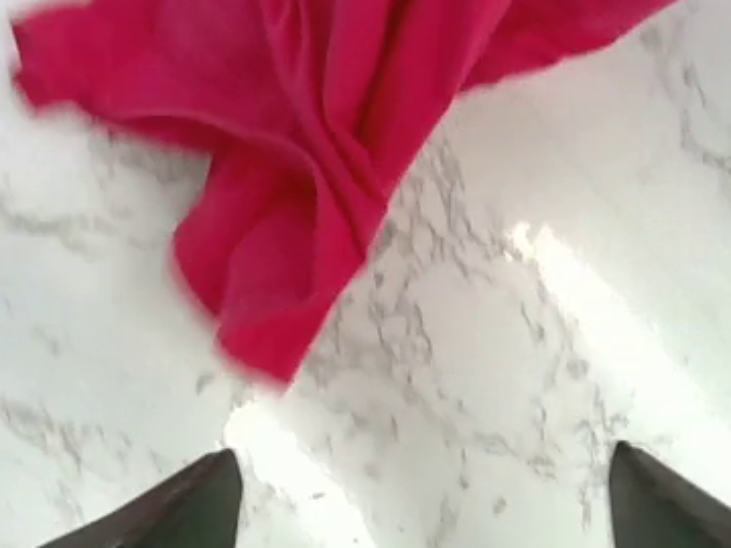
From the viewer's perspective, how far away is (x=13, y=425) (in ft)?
1.45

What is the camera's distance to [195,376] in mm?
446

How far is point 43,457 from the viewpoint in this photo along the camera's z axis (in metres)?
0.44

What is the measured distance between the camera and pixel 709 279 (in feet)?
1.51

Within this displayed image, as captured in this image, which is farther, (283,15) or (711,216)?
(711,216)

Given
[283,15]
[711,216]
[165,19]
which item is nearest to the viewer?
[283,15]

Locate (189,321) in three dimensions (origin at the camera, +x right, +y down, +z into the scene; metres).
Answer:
(-0.096, 0.027, 0.446)

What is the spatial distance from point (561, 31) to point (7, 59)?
0.943 ft

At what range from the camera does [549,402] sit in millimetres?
455

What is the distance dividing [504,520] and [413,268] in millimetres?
157

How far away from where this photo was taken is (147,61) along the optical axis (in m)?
0.43

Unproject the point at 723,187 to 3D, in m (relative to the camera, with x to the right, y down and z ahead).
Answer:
(0.212, -0.051, 0.462)

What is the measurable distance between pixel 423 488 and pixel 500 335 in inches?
3.90

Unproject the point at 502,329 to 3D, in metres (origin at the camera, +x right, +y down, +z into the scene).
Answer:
(0.079, 0.033, 0.455)

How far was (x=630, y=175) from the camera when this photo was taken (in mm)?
460

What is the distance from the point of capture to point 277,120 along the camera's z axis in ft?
1.32

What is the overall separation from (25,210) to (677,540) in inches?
16.26

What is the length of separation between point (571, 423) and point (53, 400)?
0.29 metres

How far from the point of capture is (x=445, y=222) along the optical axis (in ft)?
1.49

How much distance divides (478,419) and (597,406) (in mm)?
72

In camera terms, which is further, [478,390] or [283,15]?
[478,390]

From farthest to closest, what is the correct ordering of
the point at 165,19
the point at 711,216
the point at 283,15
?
1. the point at 711,216
2. the point at 165,19
3. the point at 283,15

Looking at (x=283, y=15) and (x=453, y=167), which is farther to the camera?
(x=453, y=167)
